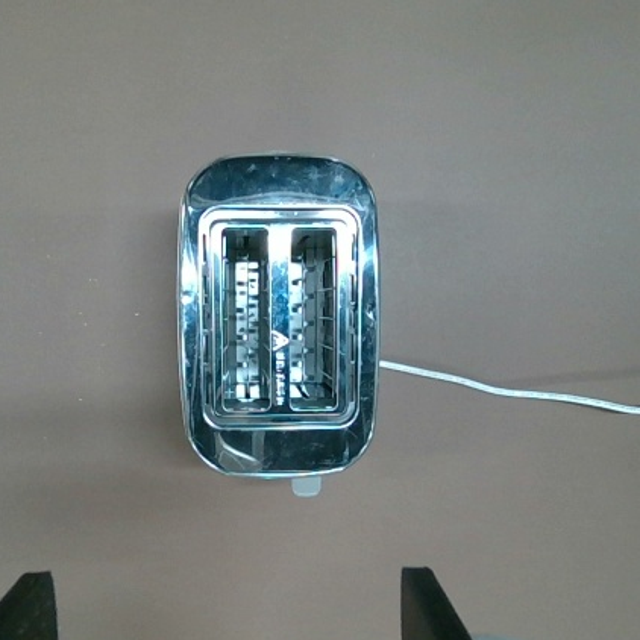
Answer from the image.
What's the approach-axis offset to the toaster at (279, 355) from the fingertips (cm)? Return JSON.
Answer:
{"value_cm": 29.3}
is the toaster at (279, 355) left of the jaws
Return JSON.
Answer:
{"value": false}
